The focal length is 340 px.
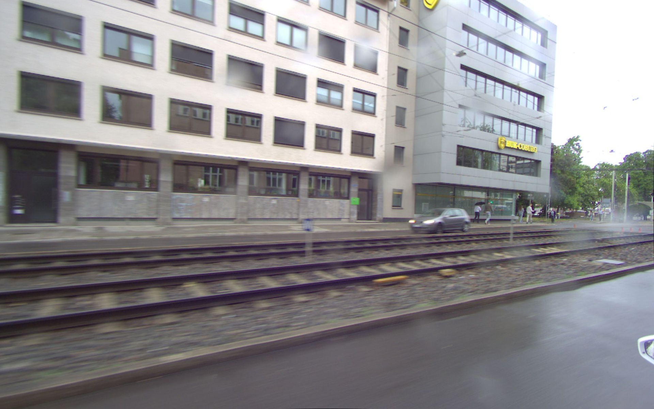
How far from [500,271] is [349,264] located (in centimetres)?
342

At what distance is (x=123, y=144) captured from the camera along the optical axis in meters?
16.7

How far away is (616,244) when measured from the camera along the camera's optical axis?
1400 cm

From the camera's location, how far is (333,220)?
23.4 m

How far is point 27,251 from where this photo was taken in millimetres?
7930

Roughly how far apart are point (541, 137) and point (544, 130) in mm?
777

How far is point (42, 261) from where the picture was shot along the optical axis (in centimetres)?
744

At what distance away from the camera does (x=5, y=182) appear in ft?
49.0

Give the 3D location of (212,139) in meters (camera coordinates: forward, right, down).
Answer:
(19.26, -6.70, -3.74)

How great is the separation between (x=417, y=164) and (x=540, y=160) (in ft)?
49.7

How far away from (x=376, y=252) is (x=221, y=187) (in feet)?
41.7

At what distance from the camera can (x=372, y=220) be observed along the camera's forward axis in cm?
2535

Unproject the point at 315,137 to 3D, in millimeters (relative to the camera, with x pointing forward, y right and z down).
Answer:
(26891, -1098, -5350)

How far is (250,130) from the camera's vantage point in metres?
25.0

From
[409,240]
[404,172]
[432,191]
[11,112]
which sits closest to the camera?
[409,240]

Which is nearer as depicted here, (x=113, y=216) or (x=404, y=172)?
(x=113, y=216)

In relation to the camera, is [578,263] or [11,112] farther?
[11,112]

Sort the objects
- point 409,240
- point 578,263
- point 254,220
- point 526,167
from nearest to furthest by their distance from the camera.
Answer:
point 578,263 < point 409,240 < point 254,220 < point 526,167

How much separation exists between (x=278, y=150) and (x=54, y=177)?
450 inches

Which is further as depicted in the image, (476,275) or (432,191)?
(432,191)

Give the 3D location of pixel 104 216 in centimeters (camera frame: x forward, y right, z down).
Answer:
(1666, -1116, 46)

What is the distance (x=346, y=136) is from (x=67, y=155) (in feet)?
52.9

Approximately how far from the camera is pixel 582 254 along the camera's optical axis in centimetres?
1053
